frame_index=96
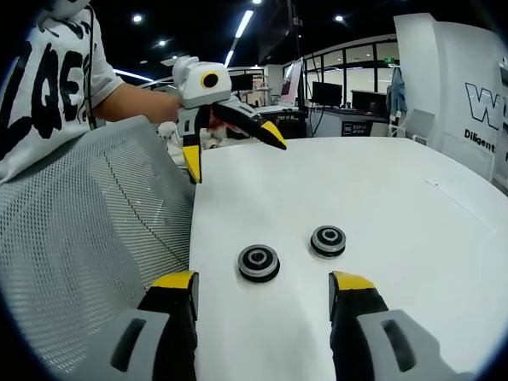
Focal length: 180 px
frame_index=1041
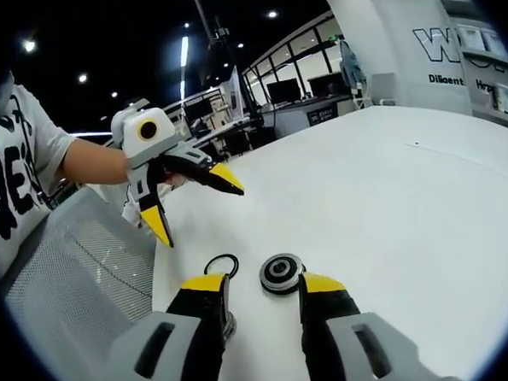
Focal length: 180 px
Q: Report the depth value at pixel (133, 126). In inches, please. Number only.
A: 7.0
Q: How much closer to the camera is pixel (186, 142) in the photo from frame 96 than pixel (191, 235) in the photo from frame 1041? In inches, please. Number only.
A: 3.1
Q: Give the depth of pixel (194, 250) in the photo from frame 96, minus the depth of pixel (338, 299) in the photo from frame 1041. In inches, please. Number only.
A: 6.1
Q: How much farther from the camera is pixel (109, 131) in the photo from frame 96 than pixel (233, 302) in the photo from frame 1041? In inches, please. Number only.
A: 1.0
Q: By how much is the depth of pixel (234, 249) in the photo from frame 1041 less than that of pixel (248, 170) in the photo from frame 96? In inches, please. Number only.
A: 8.1
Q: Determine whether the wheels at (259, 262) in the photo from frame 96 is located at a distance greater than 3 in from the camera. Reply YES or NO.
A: YES.
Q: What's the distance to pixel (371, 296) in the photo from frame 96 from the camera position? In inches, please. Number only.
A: 2.6
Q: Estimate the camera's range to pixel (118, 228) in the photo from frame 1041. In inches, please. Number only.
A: 10.3
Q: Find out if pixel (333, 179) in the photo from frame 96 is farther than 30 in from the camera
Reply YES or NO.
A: NO.
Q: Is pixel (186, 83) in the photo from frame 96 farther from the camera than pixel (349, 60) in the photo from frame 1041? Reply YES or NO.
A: NO.
